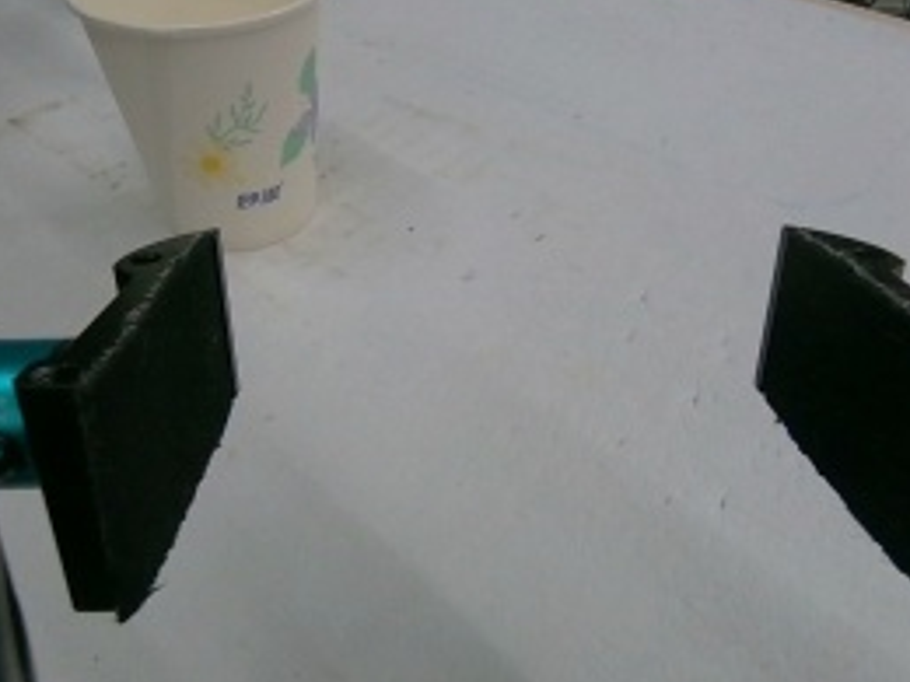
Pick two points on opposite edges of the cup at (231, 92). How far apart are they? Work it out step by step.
Real size ~ 5.8 cm
Edges: (113, 92), (316, 92)
Size in pixels = 316 - 113 = 203 px
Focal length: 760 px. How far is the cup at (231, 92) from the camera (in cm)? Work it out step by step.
Depth = focal length * real size / size in pixels = 760 * 5.8 / 203 = 21.7 cm
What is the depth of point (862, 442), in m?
0.090
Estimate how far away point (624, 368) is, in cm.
21.9
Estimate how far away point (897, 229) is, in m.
0.270
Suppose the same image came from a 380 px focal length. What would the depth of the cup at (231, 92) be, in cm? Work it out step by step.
Depth = focal length * real size / size in pixels = 380 * 5.8 / 203 = 10.9 cm
